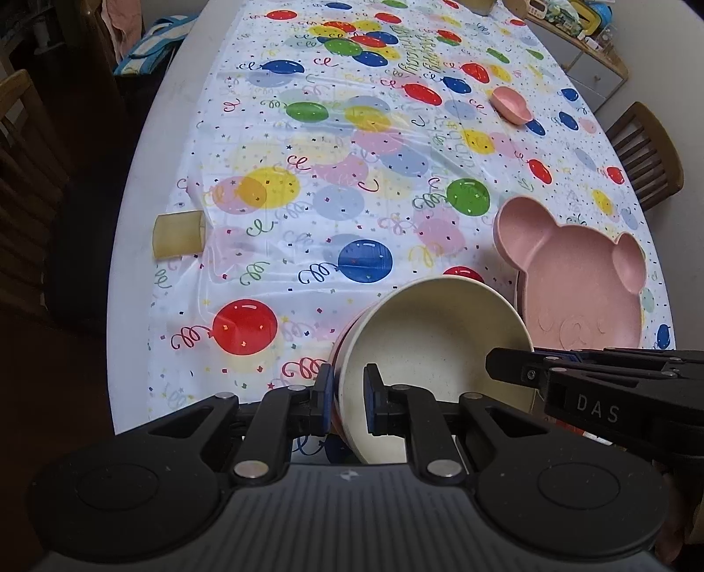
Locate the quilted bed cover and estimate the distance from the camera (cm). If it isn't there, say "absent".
absent
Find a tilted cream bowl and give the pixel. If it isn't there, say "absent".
[433, 347]
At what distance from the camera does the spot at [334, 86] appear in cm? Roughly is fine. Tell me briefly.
Approximately 33cm.
